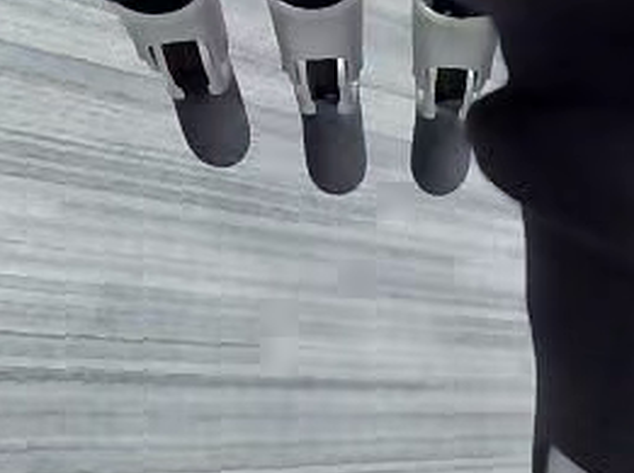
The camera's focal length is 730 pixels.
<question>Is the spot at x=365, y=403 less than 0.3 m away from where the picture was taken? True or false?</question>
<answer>False.</answer>
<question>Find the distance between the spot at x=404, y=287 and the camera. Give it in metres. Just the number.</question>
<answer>0.697</answer>
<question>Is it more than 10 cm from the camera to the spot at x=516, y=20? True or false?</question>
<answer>False.</answer>
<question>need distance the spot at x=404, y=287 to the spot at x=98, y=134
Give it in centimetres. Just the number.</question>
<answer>28.5</answer>
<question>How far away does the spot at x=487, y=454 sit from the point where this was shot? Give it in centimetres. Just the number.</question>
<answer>72.5</answer>
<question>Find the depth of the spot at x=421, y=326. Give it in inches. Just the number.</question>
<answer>27.7</answer>
